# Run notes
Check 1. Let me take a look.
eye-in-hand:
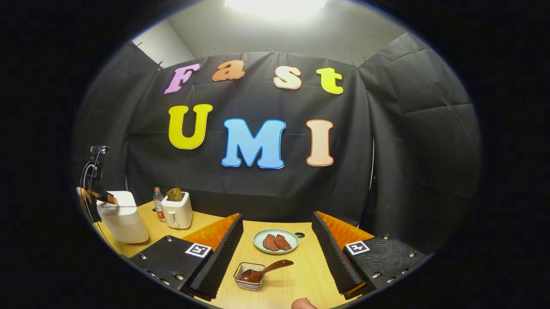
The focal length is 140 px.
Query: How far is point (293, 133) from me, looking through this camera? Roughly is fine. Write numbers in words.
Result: Eighty-one centimetres
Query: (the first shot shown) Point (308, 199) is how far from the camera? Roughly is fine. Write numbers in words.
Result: Seventy-nine centimetres
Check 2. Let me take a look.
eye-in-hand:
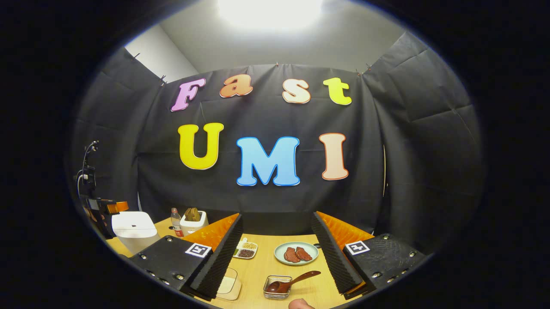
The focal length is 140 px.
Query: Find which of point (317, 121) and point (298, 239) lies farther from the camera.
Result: Point (317, 121)
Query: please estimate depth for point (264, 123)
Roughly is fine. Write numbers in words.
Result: Eighty-four centimetres
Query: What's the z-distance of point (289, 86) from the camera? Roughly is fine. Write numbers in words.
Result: Eighty-seven centimetres
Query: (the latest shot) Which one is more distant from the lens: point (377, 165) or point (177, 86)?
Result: Point (177, 86)
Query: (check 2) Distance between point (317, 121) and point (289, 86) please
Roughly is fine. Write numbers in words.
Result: Thirty-seven centimetres
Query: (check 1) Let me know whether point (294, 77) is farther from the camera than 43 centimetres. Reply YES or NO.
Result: YES
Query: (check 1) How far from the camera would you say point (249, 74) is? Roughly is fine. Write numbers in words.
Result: Seventy-nine centimetres
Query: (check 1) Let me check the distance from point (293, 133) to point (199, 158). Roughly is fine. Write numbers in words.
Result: Fifty-nine centimetres
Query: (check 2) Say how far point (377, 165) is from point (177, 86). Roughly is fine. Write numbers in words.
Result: One hundred seventy-three centimetres
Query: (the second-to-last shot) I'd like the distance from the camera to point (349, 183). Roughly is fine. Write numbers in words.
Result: Seventy-five centimetres
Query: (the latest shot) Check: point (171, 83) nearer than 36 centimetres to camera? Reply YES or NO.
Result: NO
